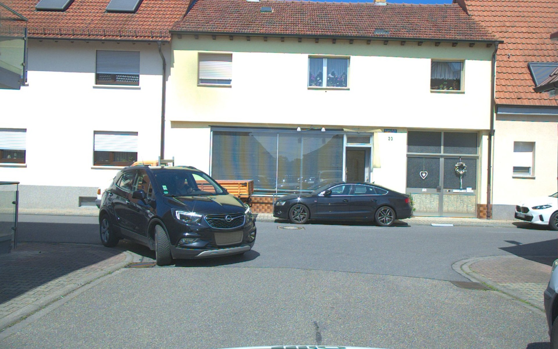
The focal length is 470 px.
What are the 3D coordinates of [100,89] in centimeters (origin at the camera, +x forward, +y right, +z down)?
(1821, -711, -303)

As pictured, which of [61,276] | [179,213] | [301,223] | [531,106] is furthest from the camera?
[531,106]

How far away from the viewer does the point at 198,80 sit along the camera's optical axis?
59.3ft

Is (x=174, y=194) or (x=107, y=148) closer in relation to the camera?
(x=174, y=194)

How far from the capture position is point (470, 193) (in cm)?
1841

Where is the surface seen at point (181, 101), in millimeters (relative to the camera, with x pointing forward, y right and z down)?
(18040, -3926, -2581)

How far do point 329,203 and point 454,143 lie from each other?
20.8 ft

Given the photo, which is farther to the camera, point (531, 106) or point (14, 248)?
point (531, 106)

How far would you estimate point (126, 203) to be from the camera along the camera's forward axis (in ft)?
29.6

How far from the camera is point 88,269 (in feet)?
24.4

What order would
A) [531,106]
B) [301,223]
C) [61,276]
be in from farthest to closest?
1. [531,106]
2. [301,223]
3. [61,276]

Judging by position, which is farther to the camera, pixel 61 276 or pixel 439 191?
pixel 439 191

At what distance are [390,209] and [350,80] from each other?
5398 millimetres

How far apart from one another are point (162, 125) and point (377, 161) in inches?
333

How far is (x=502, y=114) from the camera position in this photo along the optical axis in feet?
59.2

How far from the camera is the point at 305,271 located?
7479 millimetres

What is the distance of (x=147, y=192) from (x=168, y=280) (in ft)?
10.5

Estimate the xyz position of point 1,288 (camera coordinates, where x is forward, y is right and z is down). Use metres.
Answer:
(6.08, -3.65, 1.43)

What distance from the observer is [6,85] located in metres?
8.04

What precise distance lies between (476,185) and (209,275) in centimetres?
1427

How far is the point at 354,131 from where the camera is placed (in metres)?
18.2

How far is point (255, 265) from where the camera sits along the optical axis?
7.90 metres

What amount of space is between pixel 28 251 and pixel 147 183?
248 cm
